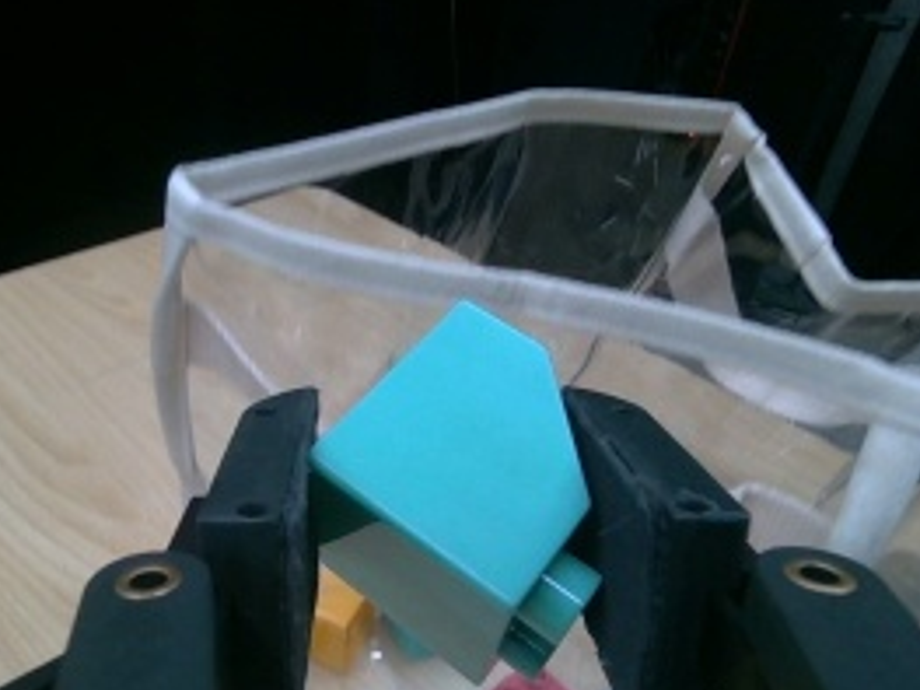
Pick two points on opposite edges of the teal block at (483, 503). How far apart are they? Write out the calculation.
Actual span ≈ 3.6 cm
Endpoints: (372, 392), (582, 602)
Span in the image = sqrt((582 - 372)^2 + (602 - 392)^2) = 297 px
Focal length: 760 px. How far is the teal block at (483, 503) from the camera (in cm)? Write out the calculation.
Distance from the camera = focal length * actual span / span in the image = 760 * 3.6 / 297 = 9.2 cm
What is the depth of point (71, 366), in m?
0.472
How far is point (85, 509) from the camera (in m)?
0.379
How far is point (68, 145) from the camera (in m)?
1.333
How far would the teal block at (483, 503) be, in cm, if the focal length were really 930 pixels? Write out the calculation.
Distance from the camera = focal length * actual span / span in the image = 930 * 3.6 / 297 = 11.3 cm
